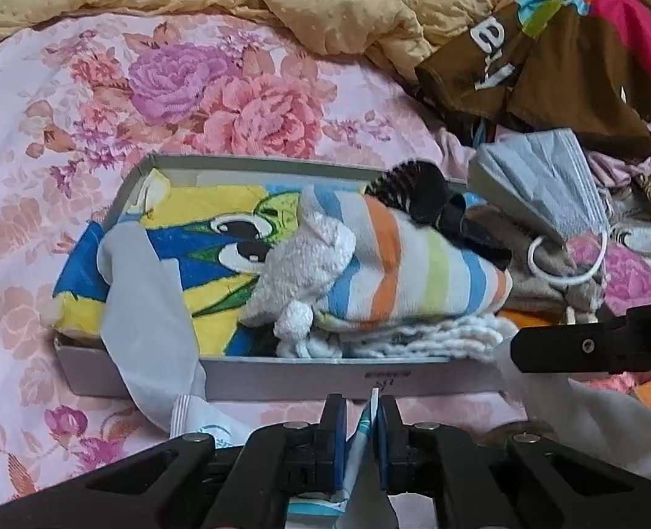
> How far away from the viewer does the shallow grey box at <295, 368> sit in mm?
213
> What's the distance to the brown multicoloured garment at <589, 40> from the camera position in mm?
463
> The grey face mask at <540, 181> further away than the cartoon towel at <209, 236>? (yes/no)
No
> In this image, is the striped sock at <405, 267> over 90 millimetres away from the camera? (yes/no)
Yes
> In the actual world, the grey face mask at <540, 181> is how far from the grey sock at <154, 328> in mm?
256
> How distant is the cartoon towel at <209, 236> from the brown multicoloured garment at <589, 40> in mm?
510
> depth from camera for the grey sock at <154, 328>
Answer in mm.
195
> Quick one: depth of the spot at pixel <417, 348> in mm?
221
